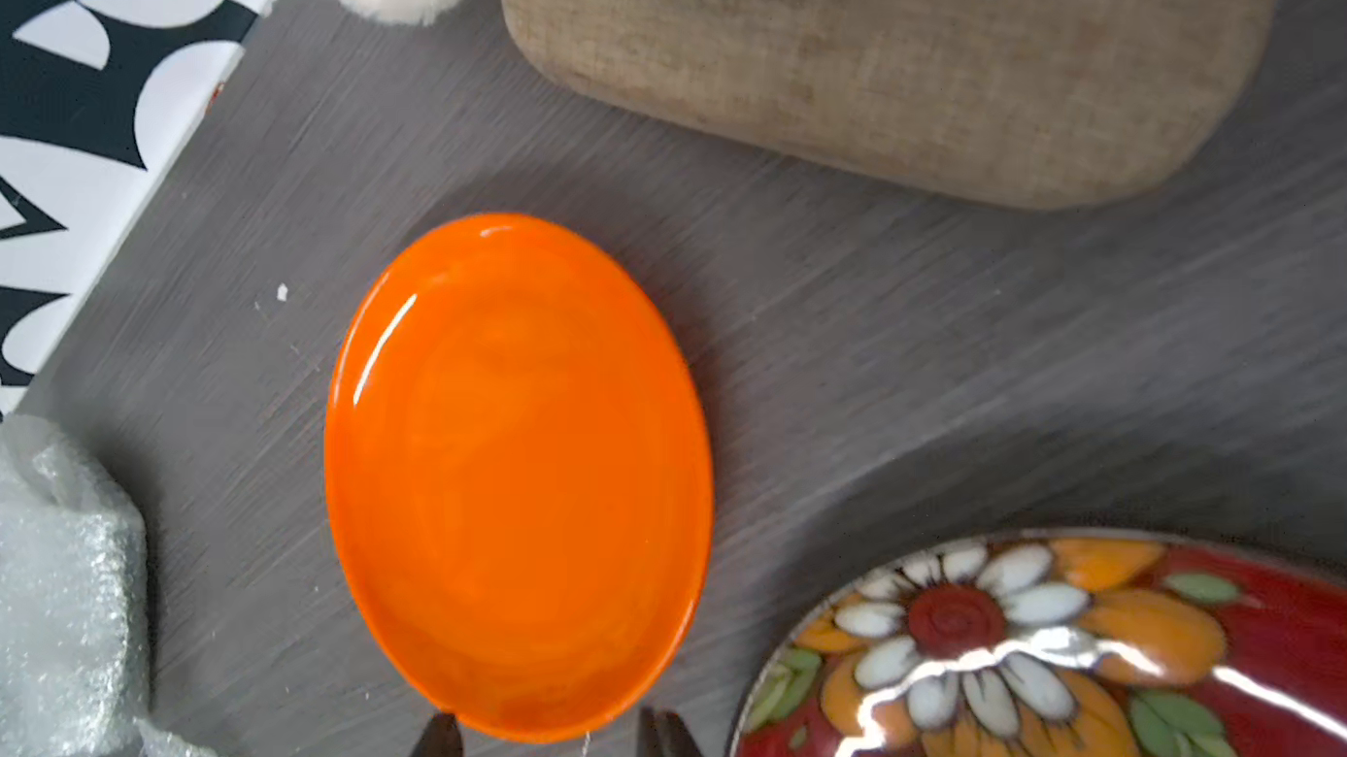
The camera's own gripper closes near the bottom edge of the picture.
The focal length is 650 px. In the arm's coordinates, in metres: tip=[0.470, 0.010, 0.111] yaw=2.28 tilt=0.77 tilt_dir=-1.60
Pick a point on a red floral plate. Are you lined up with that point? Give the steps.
Red floral plate: at (1180, 740)
Going straight down, the gripper lands at: (796, 576)
Offset right in the picture: about 0.076 m
Offset up in the picture: about -0.014 m
Picture right, in the arm's axes = (cos(yaw), sin(yaw)) = (cos(2.28), sin(2.28)) = (-0.651, 0.759)
Picture up, in the arm's axes = (-sin(yaw), cos(yaw)) = (-0.759, -0.651)
Move = offset right * picture right + offset up * picture up = 0.076 * (-0.651, 0.759) + (-0.014) * (-0.759, -0.651) = (-0.039, 0.067) m
New position = tip + move = (0.470, 0.010) + (-0.039, 0.067) = (0.431, 0.077) m
Distance to move = sqrt((-0.039)^2 + 0.067^2) = 0.078 m
Lined up (within 0.02 m)? 0.078 >= 0.02, so no
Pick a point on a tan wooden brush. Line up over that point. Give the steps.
Tan wooden brush: at (897, 4)
Going straight down, the gripper lands at: (796, 576)
Offset right in the picture: about 0.032 m
Offset up in the picture: about 0.119 m
Picture right, in the arm's axes = (cos(yaw), sin(yaw)) = (cos(2.28), sin(2.28)) = (-0.651, 0.759)
Picture up, in the arm's axes = (-sin(yaw), cos(yaw)) = (-0.759, -0.651)
Move = offset right * picture right + offset up * picture up = 0.032 * (-0.651, 0.759) + 0.119 * (-0.759, -0.651) = (-0.111, -0.053) m
New position = tip + move = (0.470, 0.010) + (-0.111, -0.053) = (0.359, -0.043) m
Distance to move = sqrt((-0.111)^2 + (-0.053)^2) = 0.123 m
Lined up to begin with (within 0.02 m)? 0.123 >= 0.02, so no
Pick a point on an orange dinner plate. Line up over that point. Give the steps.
Orange dinner plate: at (520, 476)
Going straight down, the gripper lands at: (796, 576)
Offset right in the picture: about -0.088 m
Offset up in the picture: about 0.019 m
Picture right, in the arm's axes = (cos(yaw), sin(yaw)) = (cos(2.28), sin(2.28)) = (-0.651, 0.759)
Picture up, in the arm's axes = (-sin(yaw), cos(yaw)) = (-0.759, -0.651)
Move = offset right * picture right + offset up * picture up = -0.088 * (-0.651, 0.759) + 0.019 * (-0.759, -0.651) = (0.043, -0.079) m
New position = tip + move = (0.470, 0.010) + (0.043, -0.079) = (0.513, -0.069) m
Distance to move = sqrt(0.043^2 + (-0.079)^2) = 0.090 m
Lined up to begin with (within 0.02 m)? 0.090 >= 0.02, so no
